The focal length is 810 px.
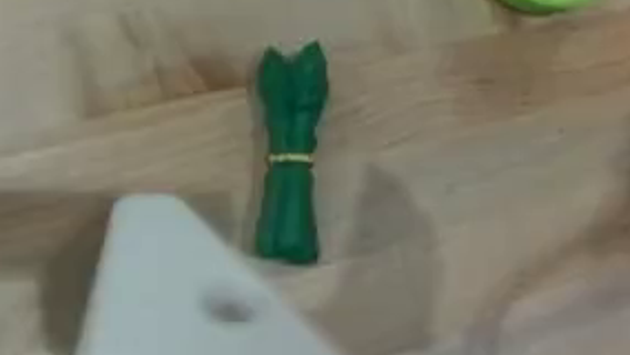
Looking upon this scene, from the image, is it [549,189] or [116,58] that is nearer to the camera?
[116,58]

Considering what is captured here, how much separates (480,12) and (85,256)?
0.783 ft

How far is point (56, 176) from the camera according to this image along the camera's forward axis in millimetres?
351

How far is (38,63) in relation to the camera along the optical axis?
1.158 ft

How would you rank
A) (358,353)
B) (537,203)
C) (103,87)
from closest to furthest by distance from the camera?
(103,87), (358,353), (537,203)

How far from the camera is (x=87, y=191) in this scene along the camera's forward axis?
0.354m

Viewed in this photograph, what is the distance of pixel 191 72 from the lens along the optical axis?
0.375m

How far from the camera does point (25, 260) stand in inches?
13.51

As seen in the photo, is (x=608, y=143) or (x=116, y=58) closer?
(x=116, y=58)

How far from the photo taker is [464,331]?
40.8 centimetres

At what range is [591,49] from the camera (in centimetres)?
45.3

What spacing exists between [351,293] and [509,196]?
10.1cm

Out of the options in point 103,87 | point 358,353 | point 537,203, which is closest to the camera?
point 103,87

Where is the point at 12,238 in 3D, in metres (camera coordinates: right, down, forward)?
(-0.127, 0.025, 0.342)

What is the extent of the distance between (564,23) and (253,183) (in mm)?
203

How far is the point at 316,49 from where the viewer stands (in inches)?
14.36

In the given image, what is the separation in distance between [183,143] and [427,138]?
0.410ft

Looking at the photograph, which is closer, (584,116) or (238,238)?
(238,238)

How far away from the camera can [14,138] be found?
346 mm

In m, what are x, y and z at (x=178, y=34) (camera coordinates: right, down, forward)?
(-0.064, -0.067, 0.375)

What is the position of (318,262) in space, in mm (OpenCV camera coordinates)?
(2, 40, 386)

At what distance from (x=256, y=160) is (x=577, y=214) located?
180mm

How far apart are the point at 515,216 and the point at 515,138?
0.135ft
